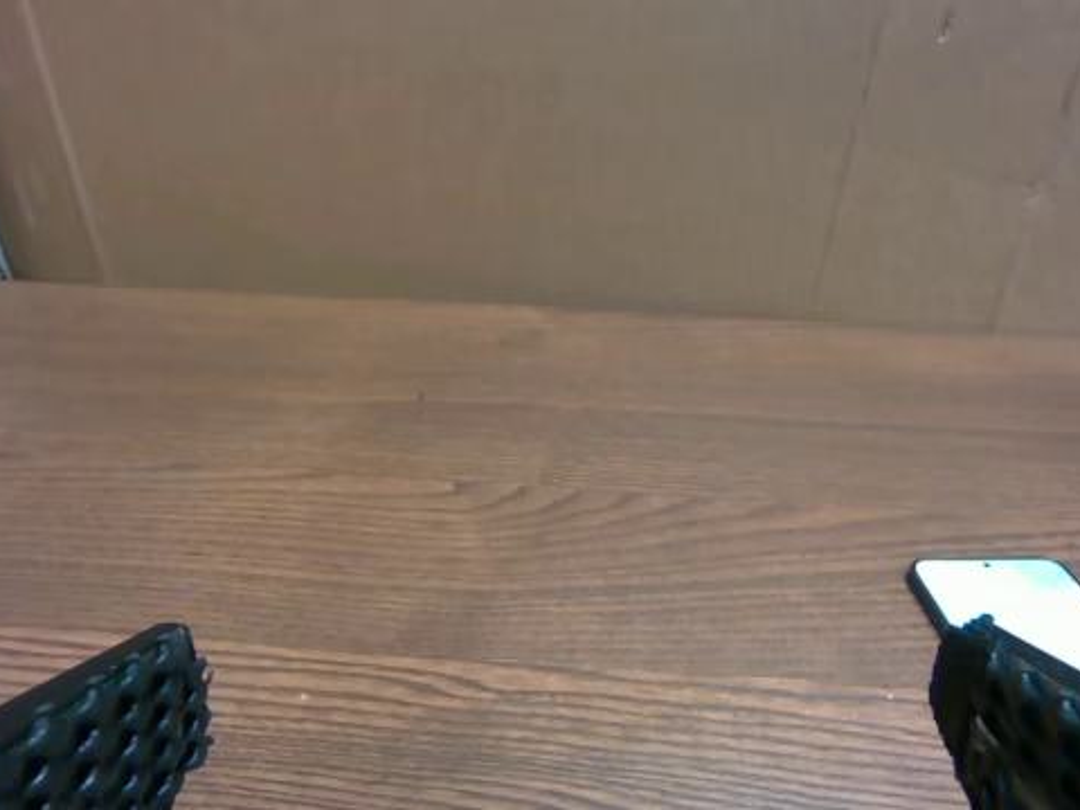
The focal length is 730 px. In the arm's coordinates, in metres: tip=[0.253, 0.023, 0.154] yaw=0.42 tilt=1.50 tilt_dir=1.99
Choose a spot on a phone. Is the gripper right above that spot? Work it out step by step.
Phone: pixel (1027, 592)
Spot straight below the gripper: below the picture
Offset right in the picture ≈ 0.221 m
Offset up in the picture ≈ 0.177 m
Picture right, in the arm's axes = (cos(yaw), sin(yaw)) = (cos(0.42), sin(0.42)) = (0.913, 0.408)
Picture up, in the arm's axes = (-sin(yaw), cos(yaw)) = (-0.408, 0.913)
Move = offset right × picture right + offset up × picture up = 0.221 × (0.913, 0.408) + 0.177 × (-0.408, 0.913) = (0.130, 0.252) m
Target = tip + move = (0.253, 0.023) + (0.130, 0.252) = (0.383, 0.275) m
Length of the move = √(0.130² + 0.252²) = 0.284 m
Lined up (within 0.02 m)? 0.284 ≥ 0.02, so no
